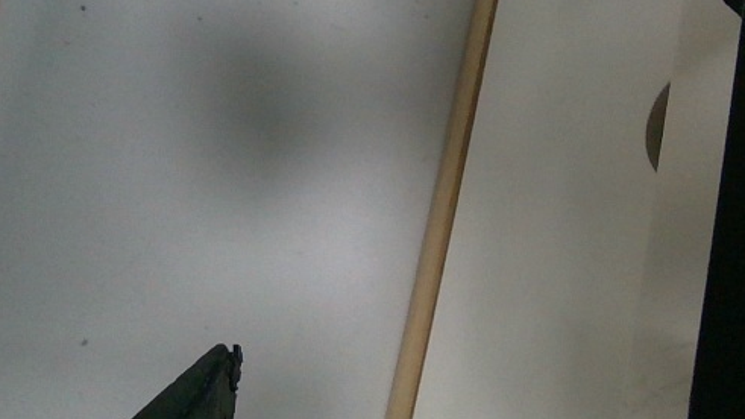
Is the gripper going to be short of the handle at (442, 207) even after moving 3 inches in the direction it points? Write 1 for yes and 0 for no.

1

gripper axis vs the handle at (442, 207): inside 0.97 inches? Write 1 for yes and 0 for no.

0

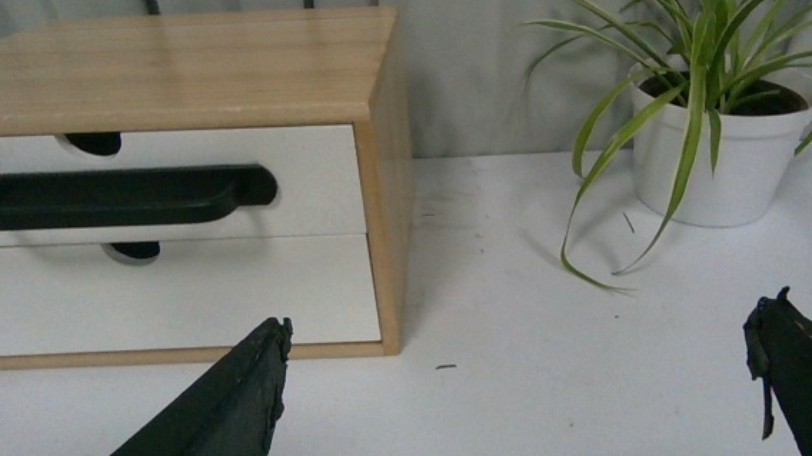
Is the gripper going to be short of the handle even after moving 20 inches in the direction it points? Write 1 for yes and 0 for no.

0

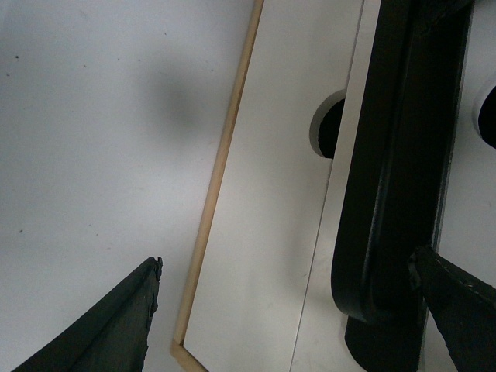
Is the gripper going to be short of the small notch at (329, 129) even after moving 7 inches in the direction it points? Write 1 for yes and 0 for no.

0

